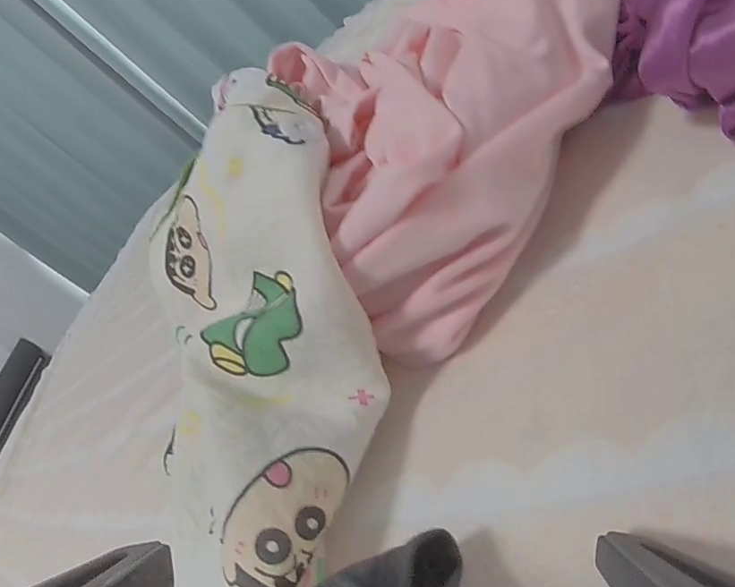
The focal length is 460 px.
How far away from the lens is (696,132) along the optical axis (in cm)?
14.1

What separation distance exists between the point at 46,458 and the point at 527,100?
0.727m

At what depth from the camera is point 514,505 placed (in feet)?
0.376

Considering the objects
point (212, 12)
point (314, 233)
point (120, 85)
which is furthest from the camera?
point (120, 85)

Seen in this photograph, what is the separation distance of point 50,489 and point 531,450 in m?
0.571

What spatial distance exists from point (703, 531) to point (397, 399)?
0.110 metres

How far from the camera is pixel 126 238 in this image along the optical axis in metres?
2.195

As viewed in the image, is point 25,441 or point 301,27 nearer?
point 25,441

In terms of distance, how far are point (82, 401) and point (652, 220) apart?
683 mm

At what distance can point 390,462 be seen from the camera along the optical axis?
15.4 centimetres

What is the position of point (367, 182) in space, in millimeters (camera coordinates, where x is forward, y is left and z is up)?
(160, 0, 38)

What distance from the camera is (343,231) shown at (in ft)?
0.480

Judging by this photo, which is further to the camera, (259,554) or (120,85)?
(120,85)

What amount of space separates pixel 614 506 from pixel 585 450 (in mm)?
17

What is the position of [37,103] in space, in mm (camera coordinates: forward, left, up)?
(1623, 1380, 809)

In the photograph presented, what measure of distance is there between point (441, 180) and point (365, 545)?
0.119 metres

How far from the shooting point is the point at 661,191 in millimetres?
140

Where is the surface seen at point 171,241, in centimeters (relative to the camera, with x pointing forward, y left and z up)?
(20.7, 9.1, 2.5)

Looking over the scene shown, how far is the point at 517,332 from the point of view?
0.494 feet

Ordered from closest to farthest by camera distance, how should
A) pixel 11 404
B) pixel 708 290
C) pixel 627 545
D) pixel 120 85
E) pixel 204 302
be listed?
pixel 627 545
pixel 708 290
pixel 204 302
pixel 120 85
pixel 11 404

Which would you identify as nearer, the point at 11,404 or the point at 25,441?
the point at 25,441

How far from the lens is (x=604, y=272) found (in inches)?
5.47

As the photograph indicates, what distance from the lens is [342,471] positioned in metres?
0.139
